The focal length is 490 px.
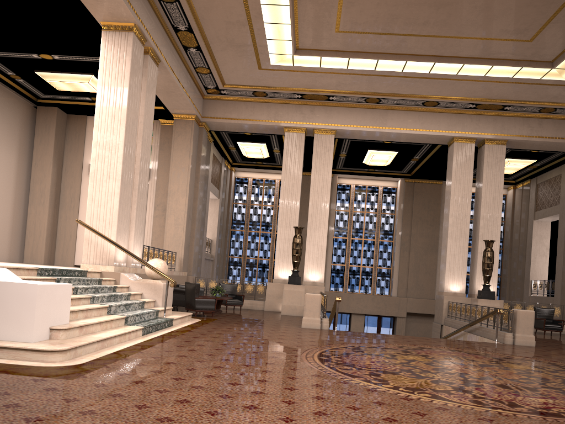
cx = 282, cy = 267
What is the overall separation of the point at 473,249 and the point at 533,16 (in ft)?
25.6

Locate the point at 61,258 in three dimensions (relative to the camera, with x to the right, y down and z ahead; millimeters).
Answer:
(-7765, -342, 17081)

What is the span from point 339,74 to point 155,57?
5487 millimetres

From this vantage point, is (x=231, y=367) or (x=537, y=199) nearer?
(x=231, y=367)

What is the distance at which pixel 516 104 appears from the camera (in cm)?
1550

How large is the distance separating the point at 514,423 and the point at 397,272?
63.7ft

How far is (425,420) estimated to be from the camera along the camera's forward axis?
4020 millimetres

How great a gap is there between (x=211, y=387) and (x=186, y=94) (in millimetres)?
12109

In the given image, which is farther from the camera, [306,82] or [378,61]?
[306,82]

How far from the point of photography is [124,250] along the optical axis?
31.9 ft

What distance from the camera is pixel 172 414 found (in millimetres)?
3651

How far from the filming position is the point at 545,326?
583 inches

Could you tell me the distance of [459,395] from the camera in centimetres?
515

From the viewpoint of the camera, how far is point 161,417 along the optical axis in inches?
140

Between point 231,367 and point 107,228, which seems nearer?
point 231,367

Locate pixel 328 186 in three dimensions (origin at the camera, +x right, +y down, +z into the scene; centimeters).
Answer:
(156, -280, 1670)

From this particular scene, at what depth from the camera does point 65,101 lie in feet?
53.5

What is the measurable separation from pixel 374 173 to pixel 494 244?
8149mm

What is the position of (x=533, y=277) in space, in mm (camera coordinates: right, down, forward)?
(10819, 436, 20927)

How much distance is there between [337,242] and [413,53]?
1176 cm

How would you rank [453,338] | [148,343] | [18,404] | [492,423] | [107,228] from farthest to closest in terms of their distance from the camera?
[453,338]
[107,228]
[148,343]
[492,423]
[18,404]

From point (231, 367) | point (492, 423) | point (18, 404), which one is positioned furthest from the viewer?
point (231, 367)

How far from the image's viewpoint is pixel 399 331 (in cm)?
2278
